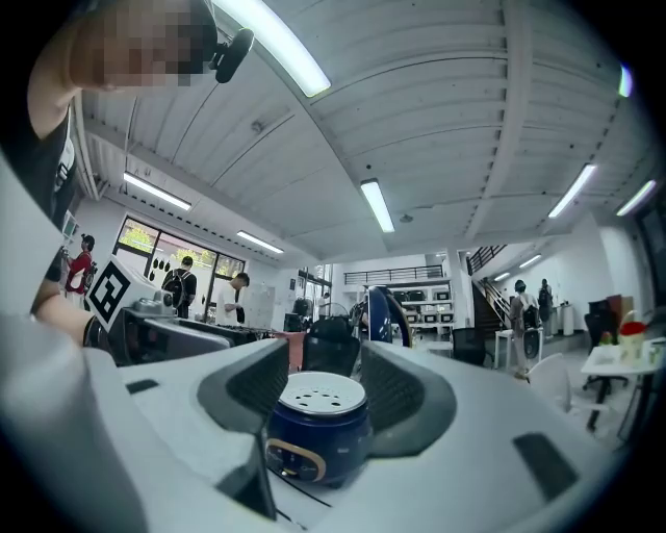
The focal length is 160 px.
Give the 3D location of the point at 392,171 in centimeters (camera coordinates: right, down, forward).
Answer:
(84.4, -115.7, 169.5)

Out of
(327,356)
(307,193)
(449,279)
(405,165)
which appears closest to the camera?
(327,356)

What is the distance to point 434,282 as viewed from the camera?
2789 mm

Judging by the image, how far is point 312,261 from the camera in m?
4.595

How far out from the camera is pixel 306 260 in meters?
4.619

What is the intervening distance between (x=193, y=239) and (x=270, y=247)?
203.9cm

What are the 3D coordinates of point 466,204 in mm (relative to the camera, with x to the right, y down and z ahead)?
(2298, -970, 1942)

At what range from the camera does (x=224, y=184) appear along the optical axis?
1990 mm

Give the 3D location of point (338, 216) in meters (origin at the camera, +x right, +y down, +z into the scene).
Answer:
(0.240, -0.842, 2.655)

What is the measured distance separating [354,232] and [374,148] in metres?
1.806

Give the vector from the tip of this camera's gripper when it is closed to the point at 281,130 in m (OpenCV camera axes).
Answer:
(-0.432, -1.412, 1.174)

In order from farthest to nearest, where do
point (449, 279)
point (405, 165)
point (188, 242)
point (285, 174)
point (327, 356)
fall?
point (188, 242)
point (449, 279)
point (285, 174)
point (405, 165)
point (327, 356)

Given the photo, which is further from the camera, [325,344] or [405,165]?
[405,165]

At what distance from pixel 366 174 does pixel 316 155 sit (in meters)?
0.668

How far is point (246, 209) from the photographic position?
2.582 m

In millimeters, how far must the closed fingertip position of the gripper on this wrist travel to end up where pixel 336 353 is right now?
1253

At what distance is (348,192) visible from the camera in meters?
2.095

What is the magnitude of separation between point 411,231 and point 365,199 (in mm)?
1532

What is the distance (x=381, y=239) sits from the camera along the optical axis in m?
3.148

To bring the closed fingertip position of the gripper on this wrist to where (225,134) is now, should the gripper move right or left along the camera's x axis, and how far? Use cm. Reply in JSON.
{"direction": "left", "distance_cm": 108.0}

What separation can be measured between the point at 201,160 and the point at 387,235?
11.461 feet

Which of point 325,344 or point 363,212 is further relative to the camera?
point 363,212

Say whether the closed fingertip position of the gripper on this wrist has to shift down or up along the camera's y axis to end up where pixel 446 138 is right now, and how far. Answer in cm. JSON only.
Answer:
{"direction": "up", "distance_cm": 136.8}

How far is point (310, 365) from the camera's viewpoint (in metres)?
1.217

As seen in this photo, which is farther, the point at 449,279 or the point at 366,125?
the point at 449,279

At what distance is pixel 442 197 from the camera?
193.9cm

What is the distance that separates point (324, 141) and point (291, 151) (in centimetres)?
50.9
